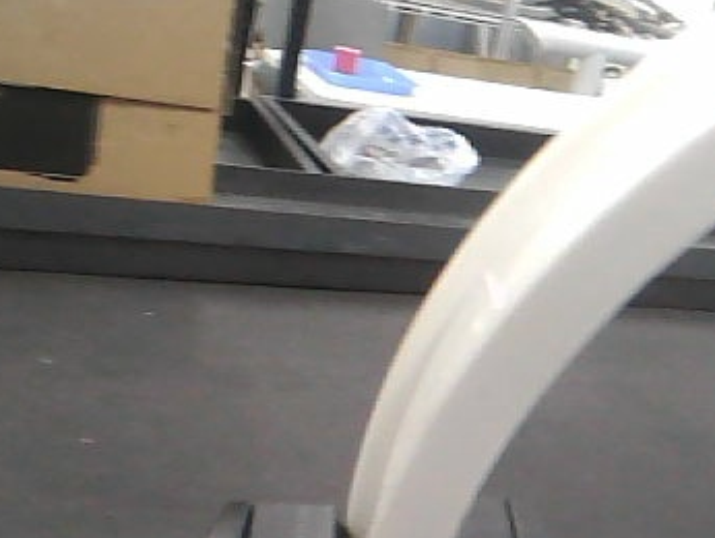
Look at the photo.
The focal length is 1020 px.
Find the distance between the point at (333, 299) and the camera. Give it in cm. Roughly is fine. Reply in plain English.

98 cm from the camera.

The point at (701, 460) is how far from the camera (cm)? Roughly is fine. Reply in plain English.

I'd estimate 82 cm.

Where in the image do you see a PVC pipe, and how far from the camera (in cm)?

(527, 261), 9 cm

